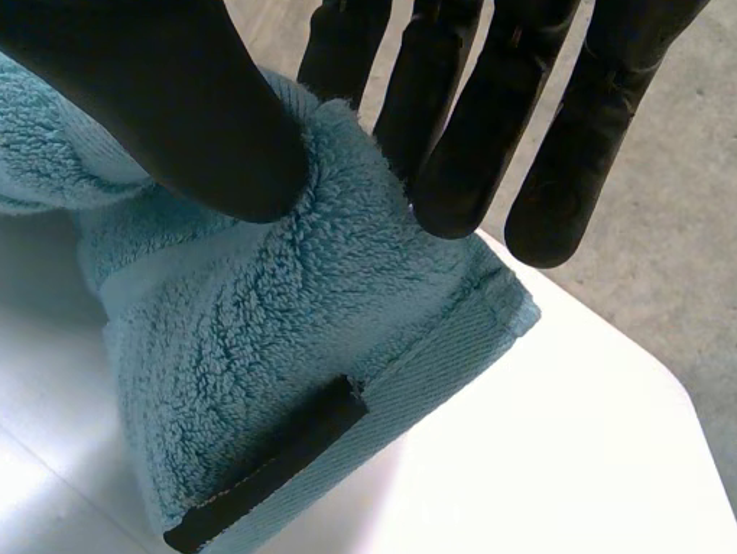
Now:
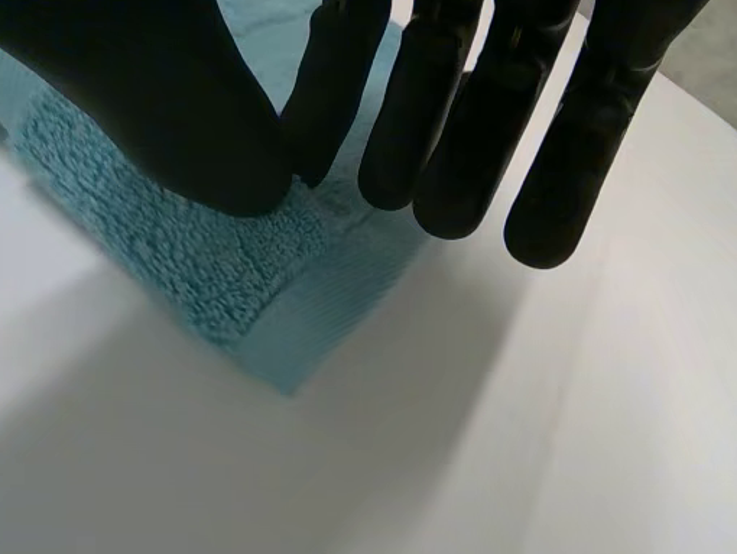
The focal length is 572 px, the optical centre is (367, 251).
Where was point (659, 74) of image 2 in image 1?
[596, 316]
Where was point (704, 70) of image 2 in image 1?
[633, 313]
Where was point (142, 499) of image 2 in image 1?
out of view
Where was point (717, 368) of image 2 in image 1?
out of view
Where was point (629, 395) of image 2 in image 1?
out of view
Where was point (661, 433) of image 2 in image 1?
out of view
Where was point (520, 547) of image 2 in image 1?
out of view
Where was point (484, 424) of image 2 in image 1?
out of view
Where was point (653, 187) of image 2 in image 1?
[630, 492]
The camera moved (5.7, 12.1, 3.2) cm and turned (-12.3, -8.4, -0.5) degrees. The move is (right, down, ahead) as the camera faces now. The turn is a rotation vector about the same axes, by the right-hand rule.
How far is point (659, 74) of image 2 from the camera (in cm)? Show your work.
In image 1: (596, 316)
Lens distortion: small
Corrected for the turn = (596, 316) rotated by (12.3, 8.4, 0.5) degrees = (700, 195)
Shift in y = 195 - 74 = 121 px
Pixels from centre = 195 - 251 = -56 px
Depth = (focal length * move down - pixels from centre * move ahead) / shift = (572 * 12.1 - (-56) * 3.2) / 121 = (6921.2 - (-179.2)) / 121 = 7100.4 / 121 = 58.7 cm
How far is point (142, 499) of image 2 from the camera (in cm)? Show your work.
In image 1: out of view, so can't triangulate
Depth: about 11.1 cm
